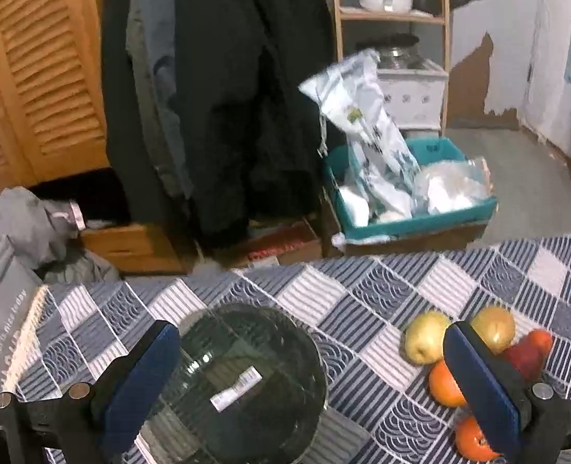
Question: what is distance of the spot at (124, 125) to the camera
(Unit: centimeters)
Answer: About 56.3 centimeters

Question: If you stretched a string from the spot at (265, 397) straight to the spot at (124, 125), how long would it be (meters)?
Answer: About 0.553 meters

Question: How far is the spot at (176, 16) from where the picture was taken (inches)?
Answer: About 17.1 inches

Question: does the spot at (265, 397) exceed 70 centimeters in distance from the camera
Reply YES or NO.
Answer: NO

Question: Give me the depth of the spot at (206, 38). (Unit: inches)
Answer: About 18.0 inches

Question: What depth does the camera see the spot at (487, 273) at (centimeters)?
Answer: About 43.2 centimeters

